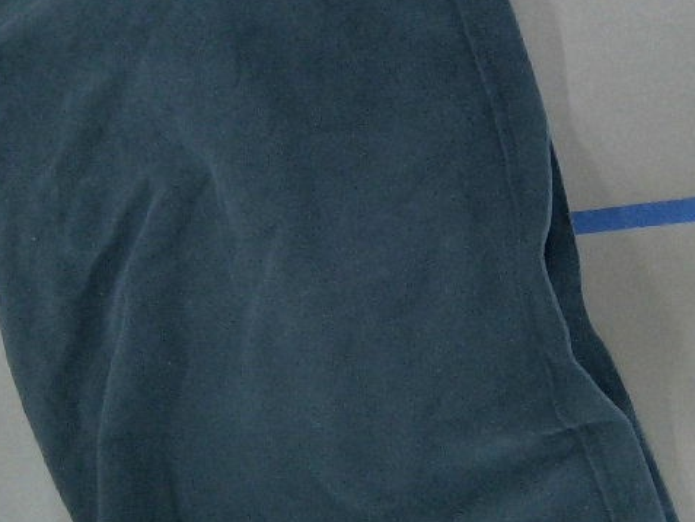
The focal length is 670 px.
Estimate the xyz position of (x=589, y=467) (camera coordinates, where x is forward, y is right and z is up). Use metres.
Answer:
(0.284, 0.103, -0.088)

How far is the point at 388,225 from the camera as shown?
0.31m

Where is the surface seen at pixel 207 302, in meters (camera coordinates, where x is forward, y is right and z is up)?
(0.366, -0.075, -0.022)

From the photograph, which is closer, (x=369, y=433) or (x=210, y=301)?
(x=369, y=433)

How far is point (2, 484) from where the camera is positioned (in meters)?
0.46

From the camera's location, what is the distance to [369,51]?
304 millimetres

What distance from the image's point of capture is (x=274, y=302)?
1.135ft

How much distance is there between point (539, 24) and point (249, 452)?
10.11 inches

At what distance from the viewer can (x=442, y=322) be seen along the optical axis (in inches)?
12.10

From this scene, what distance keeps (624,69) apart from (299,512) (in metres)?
0.27

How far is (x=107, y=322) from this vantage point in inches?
15.75

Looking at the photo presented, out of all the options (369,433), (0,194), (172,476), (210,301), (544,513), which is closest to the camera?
(544,513)

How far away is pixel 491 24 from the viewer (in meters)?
0.28

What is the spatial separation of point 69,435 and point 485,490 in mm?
260

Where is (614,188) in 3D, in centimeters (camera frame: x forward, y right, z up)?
(27.1, 10.9, 3.0)

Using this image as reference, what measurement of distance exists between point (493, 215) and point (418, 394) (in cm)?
9.2

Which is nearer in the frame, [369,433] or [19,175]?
[369,433]

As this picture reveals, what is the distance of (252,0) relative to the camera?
327mm

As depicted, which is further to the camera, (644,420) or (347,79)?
(347,79)

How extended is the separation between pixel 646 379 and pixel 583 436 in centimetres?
3.6

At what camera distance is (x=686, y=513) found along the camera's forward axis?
27.6cm

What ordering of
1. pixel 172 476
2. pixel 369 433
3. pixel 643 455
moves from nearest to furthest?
pixel 643 455, pixel 369 433, pixel 172 476

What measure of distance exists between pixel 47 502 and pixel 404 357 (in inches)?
10.90
